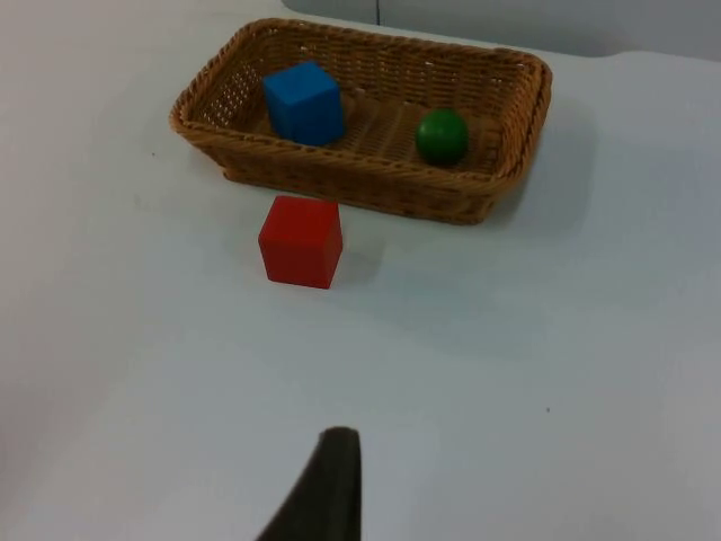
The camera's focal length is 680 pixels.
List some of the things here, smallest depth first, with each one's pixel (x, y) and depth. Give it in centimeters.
red cube: [301, 239]; 48.5 cm
green ball: [442, 139]; 55.7 cm
blue cube: [303, 103]; 56.7 cm
brown wicker basket: [386, 82]; 64.3 cm

